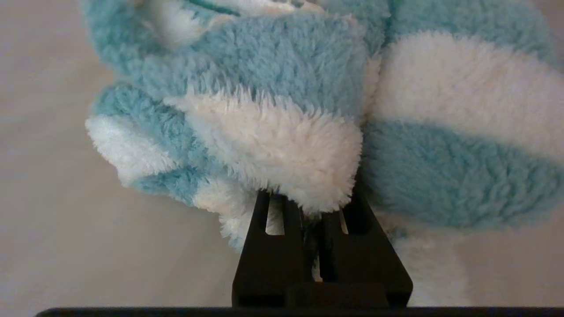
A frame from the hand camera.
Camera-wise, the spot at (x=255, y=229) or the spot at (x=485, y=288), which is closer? The spot at (x=255, y=229)
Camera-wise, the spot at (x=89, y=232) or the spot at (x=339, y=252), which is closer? The spot at (x=339, y=252)
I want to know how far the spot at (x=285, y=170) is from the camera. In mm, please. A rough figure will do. 93 millimeters
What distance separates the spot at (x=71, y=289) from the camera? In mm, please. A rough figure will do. 113 millimeters
